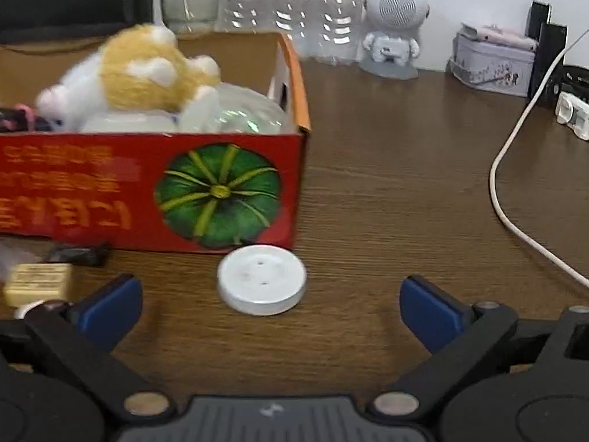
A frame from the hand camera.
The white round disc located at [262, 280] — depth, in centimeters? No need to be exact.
roughly 19cm
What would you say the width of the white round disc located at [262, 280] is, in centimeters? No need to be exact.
roughly 4cm
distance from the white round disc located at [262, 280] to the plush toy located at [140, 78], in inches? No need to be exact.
roughly 6in
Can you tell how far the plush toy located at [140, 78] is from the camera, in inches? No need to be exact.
roughly 10in
